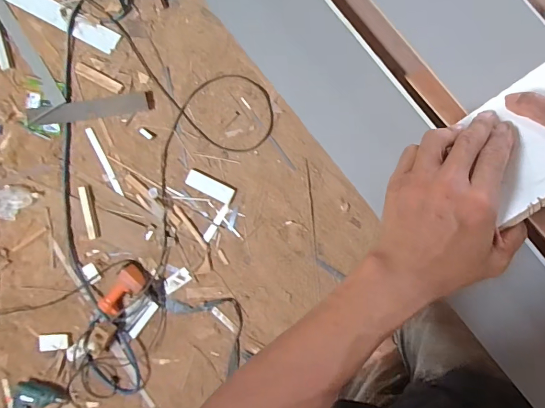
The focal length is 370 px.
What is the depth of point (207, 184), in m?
1.297
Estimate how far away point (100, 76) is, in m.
1.319
